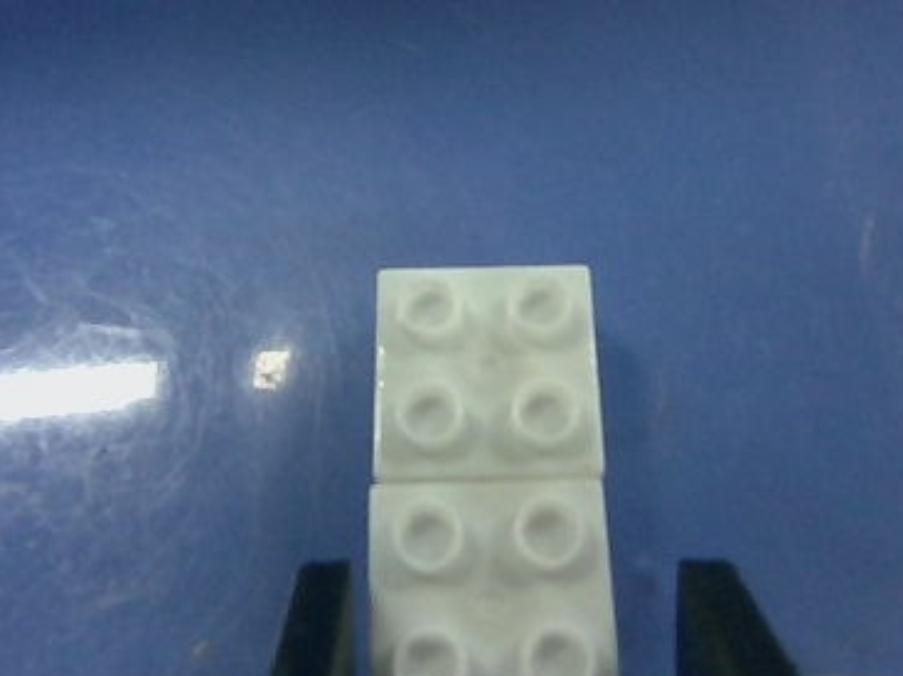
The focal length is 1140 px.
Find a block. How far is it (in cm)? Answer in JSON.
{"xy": [488, 389], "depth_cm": 16.3}
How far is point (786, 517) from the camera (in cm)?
17.4
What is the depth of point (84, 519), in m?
0.177
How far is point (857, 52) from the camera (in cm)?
21.3
